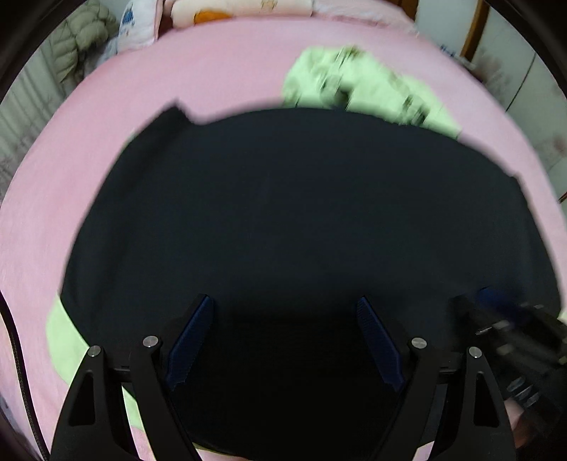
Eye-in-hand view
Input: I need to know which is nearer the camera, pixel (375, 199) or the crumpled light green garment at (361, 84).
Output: pixel (375, 199)
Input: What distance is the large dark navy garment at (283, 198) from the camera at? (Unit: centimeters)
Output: 15.1
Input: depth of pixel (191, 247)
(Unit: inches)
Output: 5.5
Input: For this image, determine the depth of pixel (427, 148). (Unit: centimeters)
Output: 17.3
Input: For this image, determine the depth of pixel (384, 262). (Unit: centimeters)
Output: 13.1
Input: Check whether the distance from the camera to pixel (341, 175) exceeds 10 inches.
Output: no
